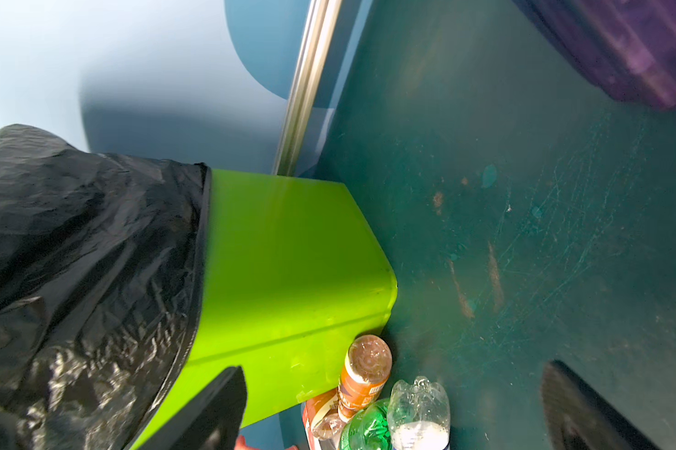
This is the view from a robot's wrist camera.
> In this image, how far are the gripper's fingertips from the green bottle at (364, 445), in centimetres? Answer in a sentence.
Measured from the fingertips, the green bottle at (364, 445) is 32.2 centimetres away.
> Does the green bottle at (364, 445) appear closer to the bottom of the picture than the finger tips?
Yes.
